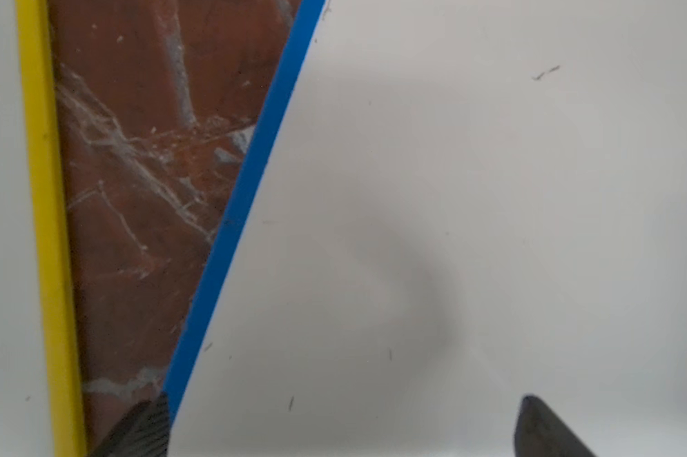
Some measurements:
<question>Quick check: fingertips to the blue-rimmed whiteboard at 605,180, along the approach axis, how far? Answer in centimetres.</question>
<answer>4.6 centimetres</answer>
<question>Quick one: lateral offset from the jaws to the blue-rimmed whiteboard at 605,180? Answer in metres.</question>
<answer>0.073 metres to the right</answer>
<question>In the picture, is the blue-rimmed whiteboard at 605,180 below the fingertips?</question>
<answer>no</answer>
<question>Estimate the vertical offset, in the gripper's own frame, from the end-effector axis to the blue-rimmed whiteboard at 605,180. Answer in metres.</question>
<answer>0.028 metres up</answer>
